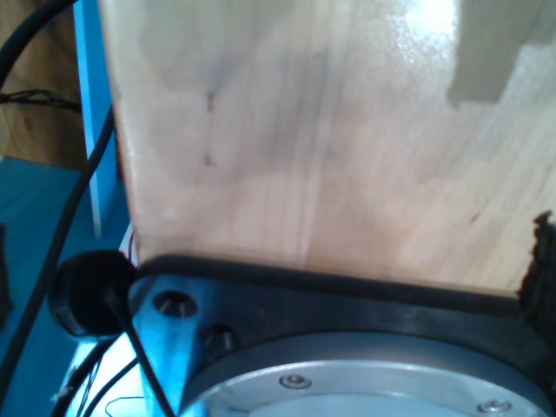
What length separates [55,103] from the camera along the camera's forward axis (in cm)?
128.7

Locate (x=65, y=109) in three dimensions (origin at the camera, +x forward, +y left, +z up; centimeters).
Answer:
(131.4, 51.8, 25.4)

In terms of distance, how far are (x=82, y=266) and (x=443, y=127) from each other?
0.11 m

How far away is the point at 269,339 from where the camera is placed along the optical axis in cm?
14.0

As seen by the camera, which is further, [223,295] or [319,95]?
[223,295]

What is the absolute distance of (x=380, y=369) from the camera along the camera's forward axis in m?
0.13

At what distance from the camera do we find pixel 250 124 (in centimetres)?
11.0

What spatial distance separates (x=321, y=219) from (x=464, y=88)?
44mm

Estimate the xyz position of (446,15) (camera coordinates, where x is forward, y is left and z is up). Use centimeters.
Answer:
(9.1, -2.9, 3.4)

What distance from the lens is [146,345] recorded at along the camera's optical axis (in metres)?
0.16

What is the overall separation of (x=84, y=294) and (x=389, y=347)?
0.280 feet

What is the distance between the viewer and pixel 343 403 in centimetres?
13.8

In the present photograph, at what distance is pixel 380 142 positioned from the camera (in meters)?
0.11

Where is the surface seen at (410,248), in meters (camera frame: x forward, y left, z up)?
(0.130, -0.033, -0.009)

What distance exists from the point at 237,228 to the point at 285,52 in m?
0.05

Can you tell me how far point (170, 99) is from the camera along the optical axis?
10.8 cm

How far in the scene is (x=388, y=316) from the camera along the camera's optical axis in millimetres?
137

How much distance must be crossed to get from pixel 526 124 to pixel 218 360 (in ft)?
0.32

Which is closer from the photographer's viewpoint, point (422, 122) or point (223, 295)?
point (422, 122)

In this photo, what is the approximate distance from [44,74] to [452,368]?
1.31 metres
